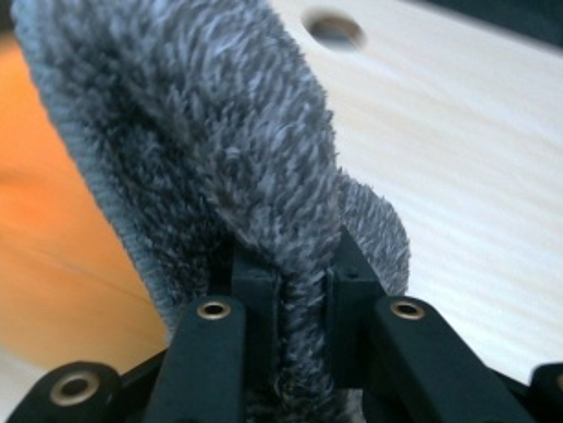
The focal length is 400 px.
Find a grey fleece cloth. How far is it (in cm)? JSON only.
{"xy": [181, 94], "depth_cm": 7.2}
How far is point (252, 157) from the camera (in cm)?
7.4
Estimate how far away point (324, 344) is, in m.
0.082
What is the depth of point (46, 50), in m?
0.076
